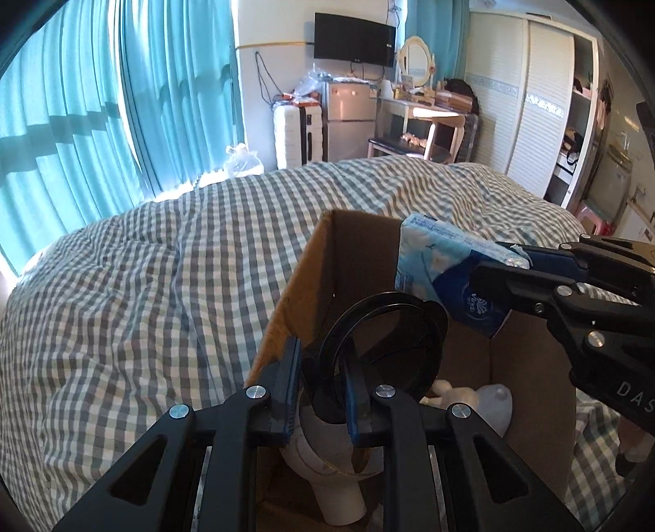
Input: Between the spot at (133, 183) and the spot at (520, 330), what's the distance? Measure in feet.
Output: approximately 6.9 feet
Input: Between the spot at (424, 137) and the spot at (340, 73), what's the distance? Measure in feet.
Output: approximately 2.8 feet
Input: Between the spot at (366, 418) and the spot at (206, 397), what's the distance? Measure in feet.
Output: approximately 0.5 feet
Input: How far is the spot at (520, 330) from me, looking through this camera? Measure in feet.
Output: approximately 0.5 feet
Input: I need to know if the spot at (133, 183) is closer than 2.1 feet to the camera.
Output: nope
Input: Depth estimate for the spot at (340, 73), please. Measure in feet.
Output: approximately 4.9 feet
